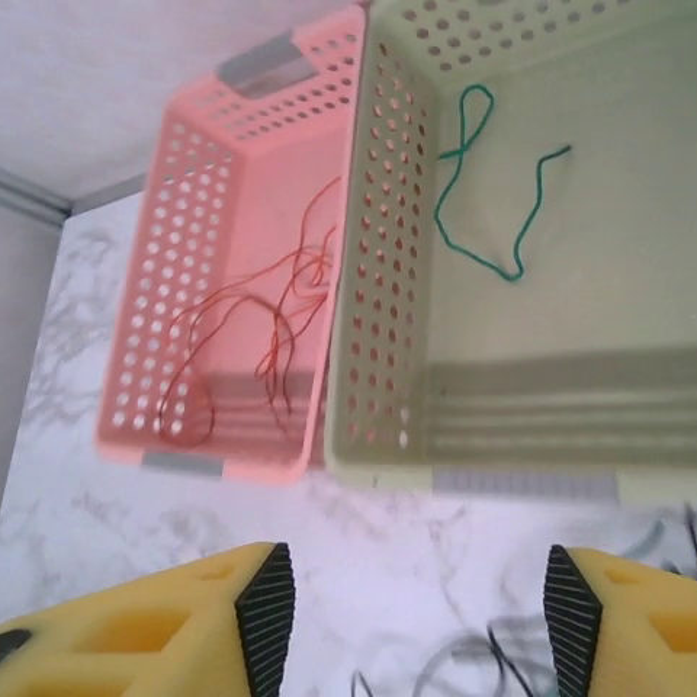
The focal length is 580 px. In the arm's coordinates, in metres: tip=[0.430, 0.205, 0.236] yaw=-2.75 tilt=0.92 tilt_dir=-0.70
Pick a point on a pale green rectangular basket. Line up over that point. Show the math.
Pale green rectangular basket: pixel (388, 218)
Where the gripper would land: (663, 554)
Error right in the picture ≈ -0.122 m
Error up in the picture ≈ 0.193 m
Picture right, in the arm's axes = (cos(yaw), sin(yaw)) = (cos(-2.75), sin(-2.75)) = (-0.924, -0.382)
Picture up, in the arm's axes = (-sin(yaw), cos(yaw)) = (0.382, -0.924)
Move = error right × picture right + error up × picture up = -0.122 × (-0.924, -0.382) + 0.193 × (0.382, -0.924) = (0.186, -0.132) m
New position = tip + move = (0.430, 0.205) + (0.186, -0.132) = (0.616, 0.073) m
Distance to move = √(0.186² + (-0.132)²) = 0.228 m
Lined up already (within 0.02 m)? 0.228 ≥ 0.02, so no
